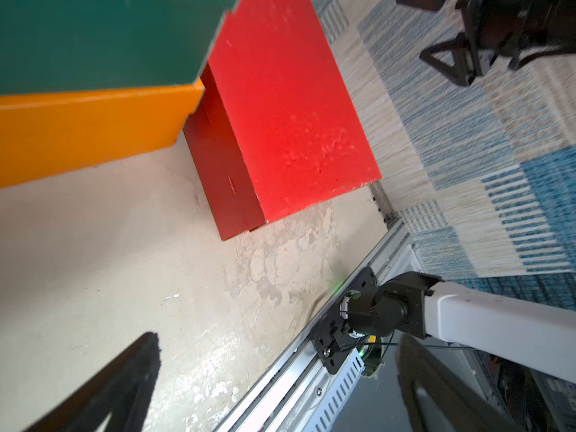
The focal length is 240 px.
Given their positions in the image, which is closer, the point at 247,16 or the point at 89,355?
the point at 89,355

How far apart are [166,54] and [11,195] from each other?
0.649ft

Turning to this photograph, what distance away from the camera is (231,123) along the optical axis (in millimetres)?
249

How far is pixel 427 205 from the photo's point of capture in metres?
0.596

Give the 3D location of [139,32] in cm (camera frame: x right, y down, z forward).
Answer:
(-9.8, -11.4, 15.4)

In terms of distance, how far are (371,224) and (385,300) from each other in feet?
0.755

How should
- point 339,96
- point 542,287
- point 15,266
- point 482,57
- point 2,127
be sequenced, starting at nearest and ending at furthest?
point 2,127, point 15,266, point 482,57, point 339,96, point 542,287

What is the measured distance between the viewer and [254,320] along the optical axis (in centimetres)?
33.1

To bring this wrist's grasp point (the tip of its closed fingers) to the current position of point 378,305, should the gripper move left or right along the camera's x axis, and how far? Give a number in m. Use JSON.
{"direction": "right", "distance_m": 0.130}

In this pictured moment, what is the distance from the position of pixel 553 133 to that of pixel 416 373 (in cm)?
54.9

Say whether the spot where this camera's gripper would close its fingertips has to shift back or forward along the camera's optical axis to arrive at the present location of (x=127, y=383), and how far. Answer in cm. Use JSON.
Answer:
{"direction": "back", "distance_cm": 2.3}

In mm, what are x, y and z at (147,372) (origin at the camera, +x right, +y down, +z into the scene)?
(-49, 51, 85)

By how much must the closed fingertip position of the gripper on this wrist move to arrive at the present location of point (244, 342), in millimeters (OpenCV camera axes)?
(-54, 105, 219)

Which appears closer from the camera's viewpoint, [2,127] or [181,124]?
[2,127]

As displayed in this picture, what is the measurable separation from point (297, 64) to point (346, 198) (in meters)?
0.269

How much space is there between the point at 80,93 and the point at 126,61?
0.043 meters

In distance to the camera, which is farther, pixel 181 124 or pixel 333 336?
pixel 333 336

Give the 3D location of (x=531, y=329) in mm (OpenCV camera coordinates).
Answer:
(238, 104, 247)

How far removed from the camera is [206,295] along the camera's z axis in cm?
30.2

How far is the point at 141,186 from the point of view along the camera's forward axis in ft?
0.946

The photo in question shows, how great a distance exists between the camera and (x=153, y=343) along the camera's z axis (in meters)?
0.089

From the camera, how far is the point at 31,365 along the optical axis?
202mm

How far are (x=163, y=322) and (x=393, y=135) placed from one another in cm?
58.9

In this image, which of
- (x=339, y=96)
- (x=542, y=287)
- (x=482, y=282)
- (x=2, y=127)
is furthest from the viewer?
(x=482, y=282)

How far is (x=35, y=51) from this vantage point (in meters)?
0.133

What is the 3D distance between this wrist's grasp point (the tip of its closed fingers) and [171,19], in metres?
0.197

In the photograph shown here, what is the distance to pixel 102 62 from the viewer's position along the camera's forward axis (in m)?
0.161
